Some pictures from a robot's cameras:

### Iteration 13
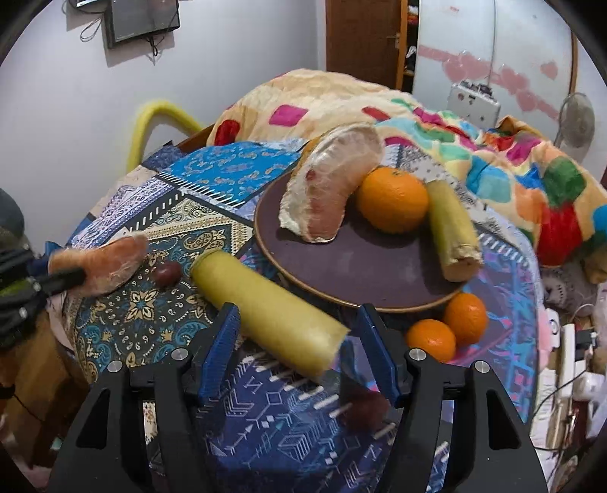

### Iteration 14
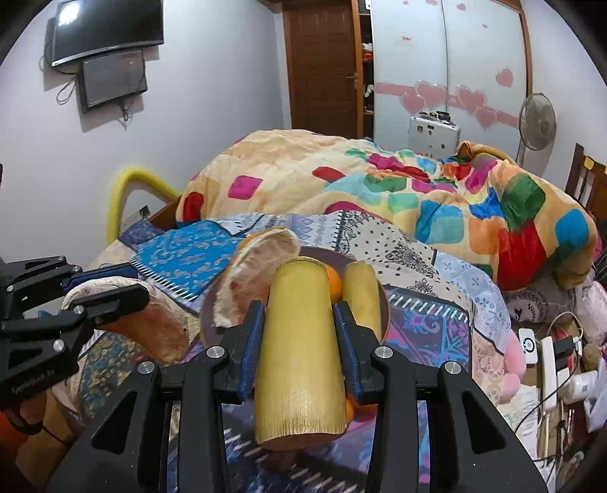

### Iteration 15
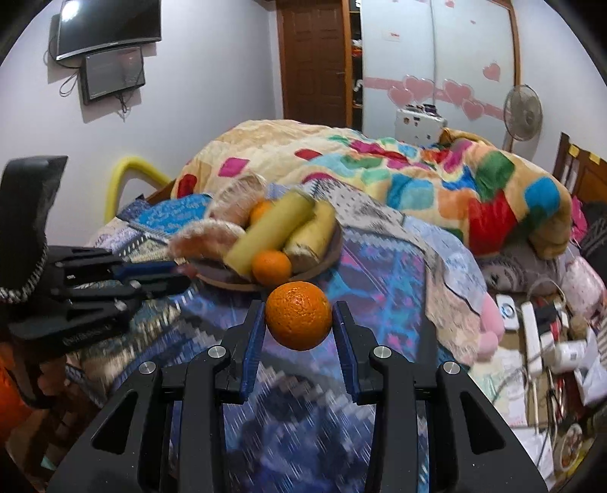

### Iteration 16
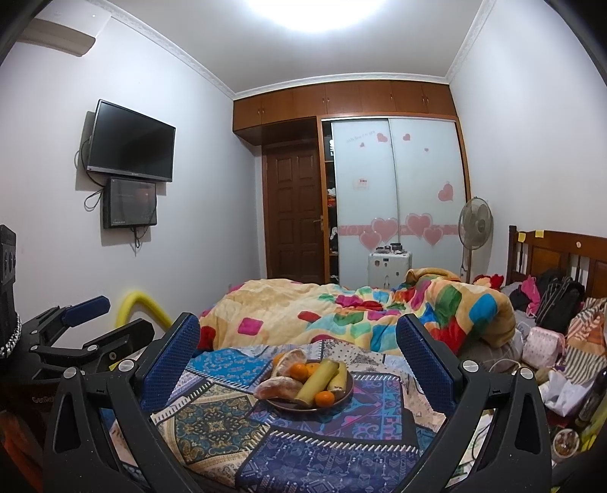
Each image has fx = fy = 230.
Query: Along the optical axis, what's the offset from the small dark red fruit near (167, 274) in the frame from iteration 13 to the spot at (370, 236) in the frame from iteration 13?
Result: 1.1 in
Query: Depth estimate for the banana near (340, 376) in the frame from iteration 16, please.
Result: 15.9 in
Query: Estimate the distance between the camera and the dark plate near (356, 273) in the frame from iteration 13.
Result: 6.4 in
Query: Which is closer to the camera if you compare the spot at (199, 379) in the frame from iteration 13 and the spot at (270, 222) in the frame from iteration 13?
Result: the spot at (199, 379) in the frame from iteration 13
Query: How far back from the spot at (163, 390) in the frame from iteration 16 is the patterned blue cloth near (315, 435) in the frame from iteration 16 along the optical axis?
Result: 8.7 in
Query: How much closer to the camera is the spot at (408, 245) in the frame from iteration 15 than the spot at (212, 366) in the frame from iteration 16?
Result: 9.9 in
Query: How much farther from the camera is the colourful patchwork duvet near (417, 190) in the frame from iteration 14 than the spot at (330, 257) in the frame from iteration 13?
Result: 14.6 in
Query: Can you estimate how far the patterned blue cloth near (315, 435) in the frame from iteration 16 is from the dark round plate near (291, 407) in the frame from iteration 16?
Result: 3.1 in
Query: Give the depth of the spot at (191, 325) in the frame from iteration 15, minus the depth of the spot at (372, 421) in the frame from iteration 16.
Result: -4.4 in
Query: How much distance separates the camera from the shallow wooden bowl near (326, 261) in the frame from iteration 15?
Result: 9.1 in
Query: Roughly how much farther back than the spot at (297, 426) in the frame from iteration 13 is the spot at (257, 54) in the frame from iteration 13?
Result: 47.5 in
